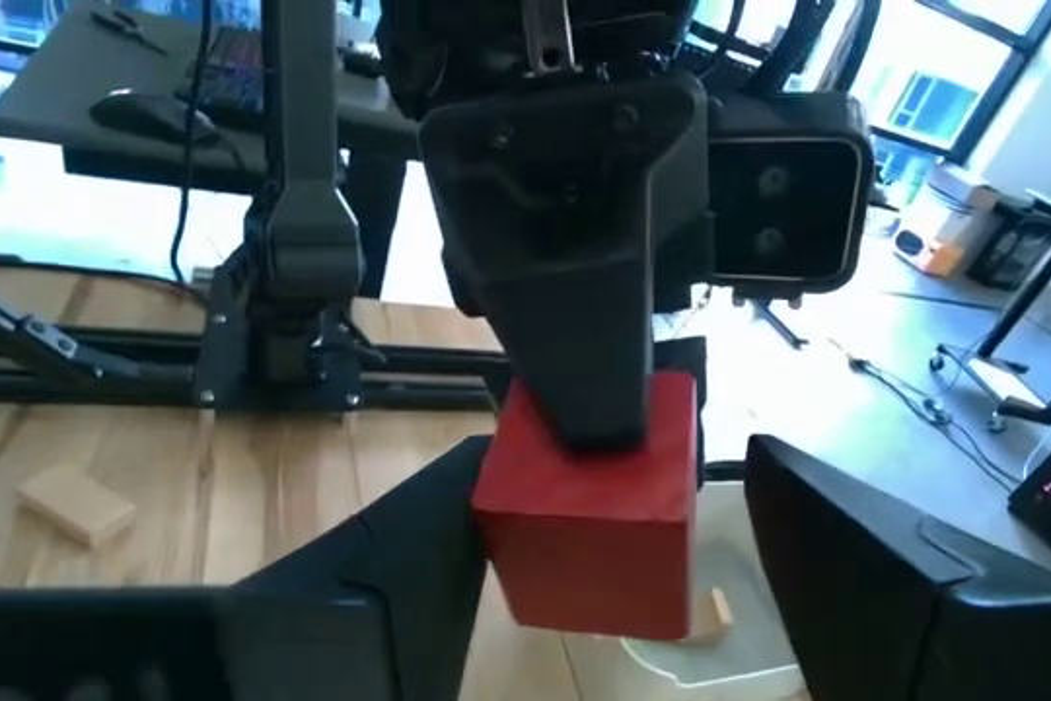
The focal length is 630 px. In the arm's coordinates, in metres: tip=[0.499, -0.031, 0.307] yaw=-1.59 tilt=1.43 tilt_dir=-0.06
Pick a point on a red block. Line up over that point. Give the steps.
Red block: at (586, 501)
Going straight down, the gripper lands at: (630, 460)
Error right in the image ~ -0.010 m
Error up in the image ~ -0.016 m
Image right, in the arm's axes = (cos(yaw), sin(yaw)) = (cos(-1.59), sin(-1.59)) = (-0.019, -1.000)
Image up, in the arm's axes = (-sin(yaw), cos(yaw)) = (1.000, -0.019)
Move = error right * image right + error up * image up = -0.010 * (-0.019, -1.000) + (-0.016) * (1.000, -0.019) = (-0.016, 0.010) m
Target = tip + move = (0.499, -0.031) + (-0.016, 0.010) = (0.483, -0.021) m
Length of the move = sqrt((-0.016)**2 + 0.010**2) = 0.019 m
Lined up before moving (within 0.02 m)? 0.019 < 0.02, so yes
